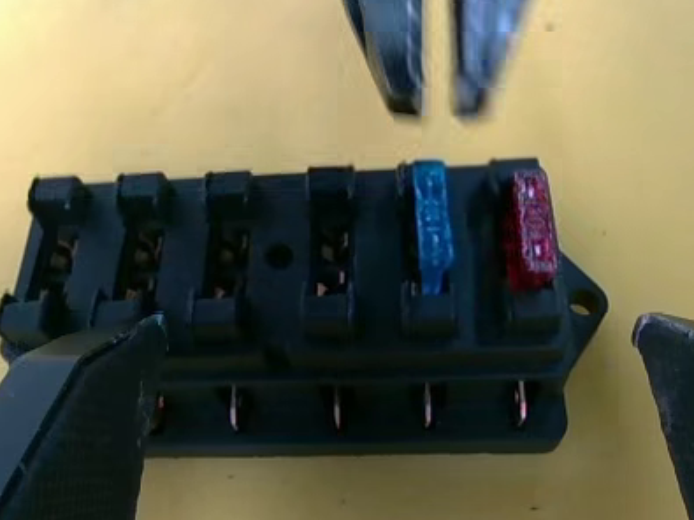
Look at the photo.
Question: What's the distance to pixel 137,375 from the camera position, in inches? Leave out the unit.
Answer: 3.7

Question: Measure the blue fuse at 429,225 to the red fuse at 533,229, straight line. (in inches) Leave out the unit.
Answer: 0.6

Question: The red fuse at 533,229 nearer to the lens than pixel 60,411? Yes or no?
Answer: No

